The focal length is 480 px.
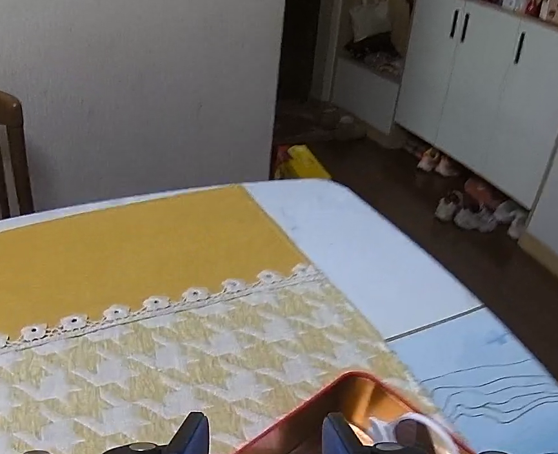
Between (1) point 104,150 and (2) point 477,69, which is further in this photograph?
(2) point 477,69

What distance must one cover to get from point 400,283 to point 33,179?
0.996 m

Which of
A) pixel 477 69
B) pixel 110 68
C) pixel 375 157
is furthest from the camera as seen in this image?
pixel 375 157

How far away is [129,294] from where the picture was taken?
396 mm

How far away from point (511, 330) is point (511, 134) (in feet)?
2.965

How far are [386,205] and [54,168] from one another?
1.477 meters

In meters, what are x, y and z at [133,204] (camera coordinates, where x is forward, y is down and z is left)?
(0.518, -0.028, 0.159)

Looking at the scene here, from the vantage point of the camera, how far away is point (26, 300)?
0.375 metres

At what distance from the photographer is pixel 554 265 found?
183.9 cm

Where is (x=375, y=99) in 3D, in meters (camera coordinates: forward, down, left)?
(2.743, -0.757, -0.559)

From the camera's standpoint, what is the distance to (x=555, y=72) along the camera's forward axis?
5.501ft

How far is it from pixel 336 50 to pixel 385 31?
34.2cm

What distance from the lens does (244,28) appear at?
1178 millimetres

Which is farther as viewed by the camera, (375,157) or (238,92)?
(375,157)

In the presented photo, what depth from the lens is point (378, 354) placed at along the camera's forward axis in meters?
0.367

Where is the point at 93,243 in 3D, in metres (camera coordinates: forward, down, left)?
(0.453, 0.012, 0.183)

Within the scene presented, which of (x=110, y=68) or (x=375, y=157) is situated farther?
(x=375, y=157)

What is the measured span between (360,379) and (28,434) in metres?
0.221

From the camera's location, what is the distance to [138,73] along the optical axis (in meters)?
1.110

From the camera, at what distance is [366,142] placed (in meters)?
2.802

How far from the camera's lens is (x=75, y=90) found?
105.4cm

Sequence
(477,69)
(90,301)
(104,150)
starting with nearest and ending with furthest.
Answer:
1. (90,301)
2. (104,150)
3. (477,69)

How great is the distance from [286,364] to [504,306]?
153.5 cm
